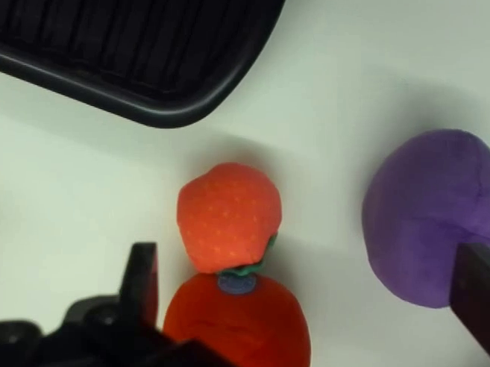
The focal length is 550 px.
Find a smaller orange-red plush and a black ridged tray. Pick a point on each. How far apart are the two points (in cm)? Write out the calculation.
Smaller orange-red plush: pixel (229, 215), depth ≈ 26.9 cm
Black ridged tray: pixel (164, 18), depth ≈ 28.8 cm
Gap across the image ≈ 10.8 cm
Depth gap = 28.8 − 26.9 = 1.9 cm
Straight-line distance = √(gap across the image² + depth gap²) = √(10.8² + 1.9²) = 11.0 cm
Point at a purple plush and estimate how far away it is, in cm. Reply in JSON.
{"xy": [429, 215], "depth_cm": 22.1}
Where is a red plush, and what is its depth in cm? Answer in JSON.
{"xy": [248, 326], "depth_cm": 25.9}
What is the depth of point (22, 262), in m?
0.332
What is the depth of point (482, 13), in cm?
28.0
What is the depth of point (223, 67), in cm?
27.3
